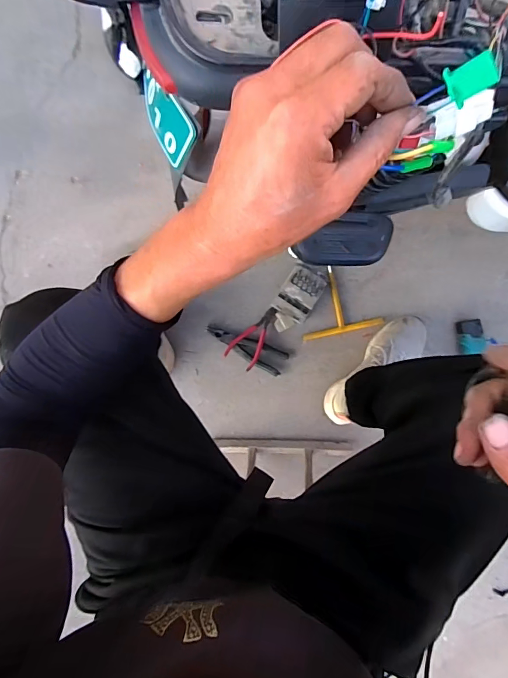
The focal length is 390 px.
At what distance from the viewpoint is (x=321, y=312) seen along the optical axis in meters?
0.854

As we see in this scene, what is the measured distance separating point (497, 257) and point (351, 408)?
46.7cm

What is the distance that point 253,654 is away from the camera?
26.8 centimetres

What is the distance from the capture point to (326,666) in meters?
0.293

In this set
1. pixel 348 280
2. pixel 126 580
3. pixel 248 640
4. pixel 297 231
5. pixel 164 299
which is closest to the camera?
pixel 297 231

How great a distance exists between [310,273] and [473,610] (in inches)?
33.21

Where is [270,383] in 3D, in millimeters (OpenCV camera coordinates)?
(36, 100, 867)

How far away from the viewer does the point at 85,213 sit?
87.8cm

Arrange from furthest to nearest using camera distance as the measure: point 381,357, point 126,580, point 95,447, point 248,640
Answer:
point 381,357 > point 126,580 > point 95,447 > point 248,640

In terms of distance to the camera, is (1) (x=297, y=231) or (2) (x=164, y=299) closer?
(1) (x=297, y=231)

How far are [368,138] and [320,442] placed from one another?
741 mm

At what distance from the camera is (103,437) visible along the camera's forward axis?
400mm

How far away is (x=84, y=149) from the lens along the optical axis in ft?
2.867

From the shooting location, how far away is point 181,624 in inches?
10.16

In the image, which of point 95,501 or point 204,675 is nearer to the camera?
point 204,675

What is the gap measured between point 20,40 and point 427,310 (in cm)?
107.5

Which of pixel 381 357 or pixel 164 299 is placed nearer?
pixel 164 299

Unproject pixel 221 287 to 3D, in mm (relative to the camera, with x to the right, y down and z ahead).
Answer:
(-72, -114, 854)

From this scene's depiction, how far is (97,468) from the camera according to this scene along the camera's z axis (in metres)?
0.406

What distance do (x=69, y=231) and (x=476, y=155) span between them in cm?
80.1

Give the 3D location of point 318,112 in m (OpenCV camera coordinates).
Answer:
(0.030, -0.104, 0.179)

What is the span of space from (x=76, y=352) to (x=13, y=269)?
72.9 centimetres

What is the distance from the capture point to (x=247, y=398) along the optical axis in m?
0.870
